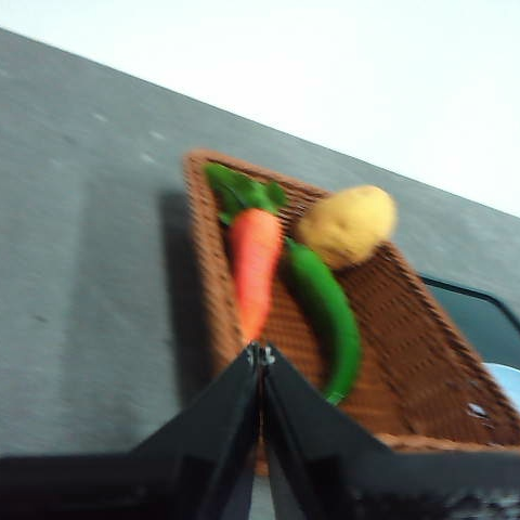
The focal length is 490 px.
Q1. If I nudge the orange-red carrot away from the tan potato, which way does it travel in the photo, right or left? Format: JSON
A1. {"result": "left"}

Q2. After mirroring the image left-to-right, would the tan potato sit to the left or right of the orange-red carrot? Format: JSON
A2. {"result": "left"}

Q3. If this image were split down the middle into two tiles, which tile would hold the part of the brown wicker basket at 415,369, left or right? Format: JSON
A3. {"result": "right"}

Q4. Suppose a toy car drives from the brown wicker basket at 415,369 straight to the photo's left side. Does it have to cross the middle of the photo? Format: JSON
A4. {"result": "yes"}

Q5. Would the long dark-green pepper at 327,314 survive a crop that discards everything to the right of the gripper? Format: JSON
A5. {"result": "no"}

